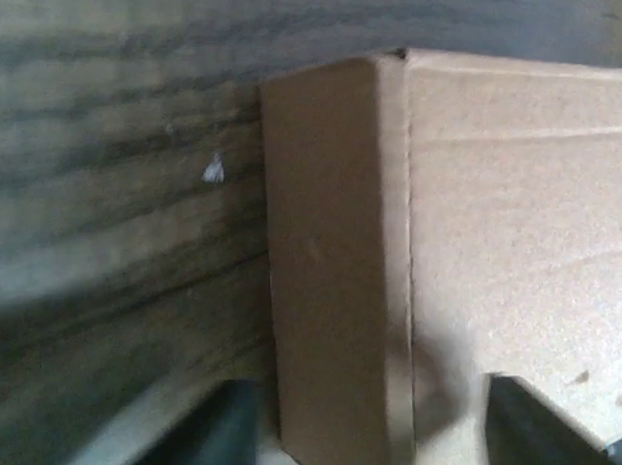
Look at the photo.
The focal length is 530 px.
Measure how far the box at column 559, row 226 sits above or below the gripper's centerline in the wrist view.
up by 24 millimeters
Which direction, left or right, aligns the end effector with the box at column 559, row 226?
right
Ignoring left-right and up-down, how far ahead of the fingers along the approach axis is the box at column 559, row 226?
about 27 millimeters
